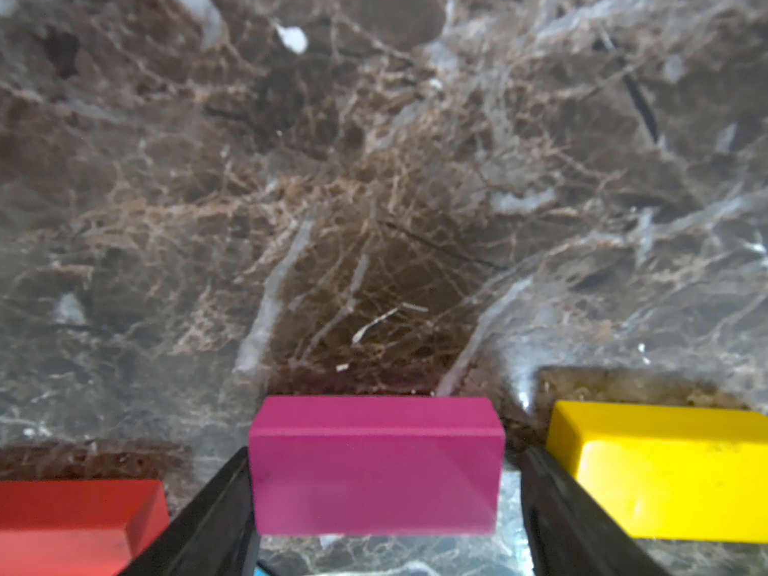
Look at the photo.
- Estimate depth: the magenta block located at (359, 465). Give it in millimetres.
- about 79 mm
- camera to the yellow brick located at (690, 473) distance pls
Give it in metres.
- about 0.083 m
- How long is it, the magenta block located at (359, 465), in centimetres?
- about 5.9 cm
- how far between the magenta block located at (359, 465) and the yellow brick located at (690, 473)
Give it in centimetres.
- about 8.1 cm
